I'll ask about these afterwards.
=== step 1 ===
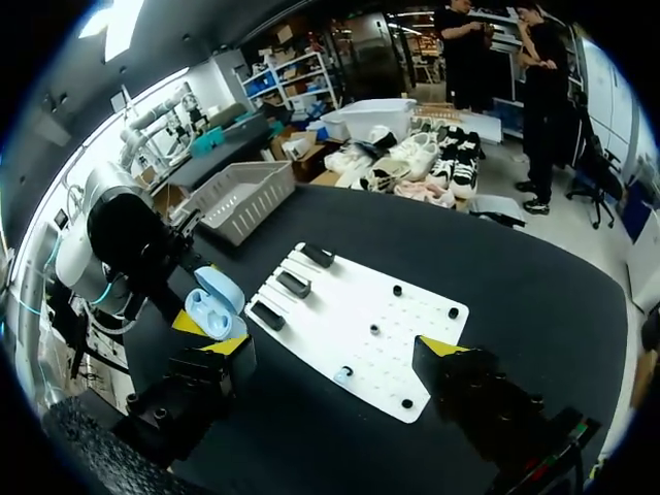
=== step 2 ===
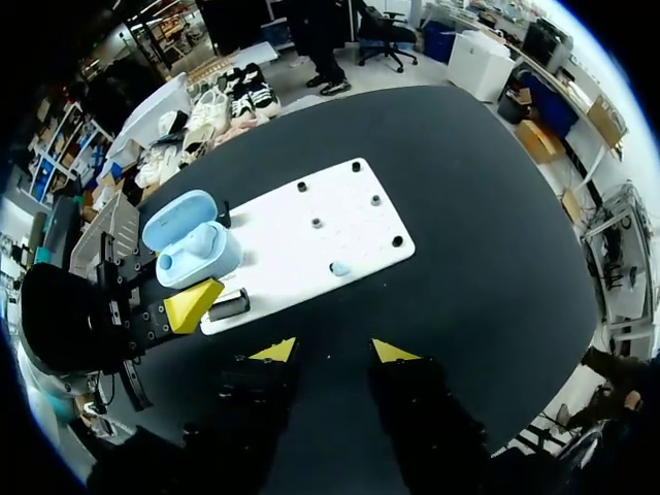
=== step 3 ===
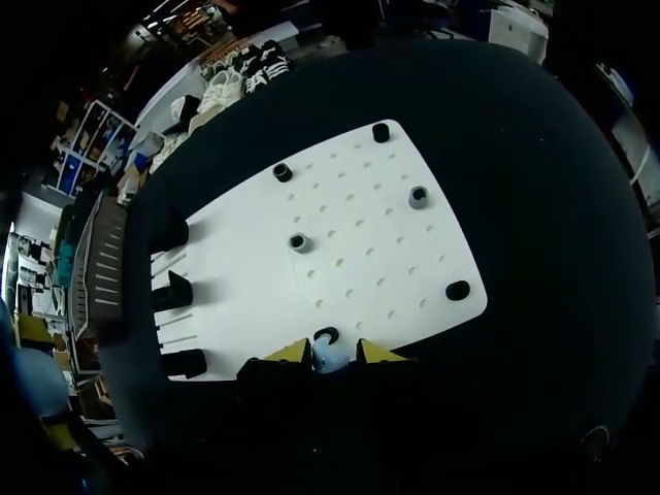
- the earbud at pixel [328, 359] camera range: 8.3 cm
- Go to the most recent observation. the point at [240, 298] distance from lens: 14.9 cm
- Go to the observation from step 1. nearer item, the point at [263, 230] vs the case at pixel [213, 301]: The case at pixel [213, 301]
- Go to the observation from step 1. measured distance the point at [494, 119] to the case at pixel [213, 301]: 189.2 cm
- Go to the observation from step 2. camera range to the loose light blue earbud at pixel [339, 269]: 21.9 cm
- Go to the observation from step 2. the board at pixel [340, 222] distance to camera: 26.9 cm
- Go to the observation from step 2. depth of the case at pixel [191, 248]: 9.0 cm
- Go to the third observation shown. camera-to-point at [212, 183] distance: 19.7 cm
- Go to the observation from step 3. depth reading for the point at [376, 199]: 13.7 cm
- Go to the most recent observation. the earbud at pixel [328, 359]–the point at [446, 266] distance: 8.5 cm
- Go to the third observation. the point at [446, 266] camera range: 11.8 cm
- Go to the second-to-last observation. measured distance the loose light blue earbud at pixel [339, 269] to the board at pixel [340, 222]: 7.5 cm
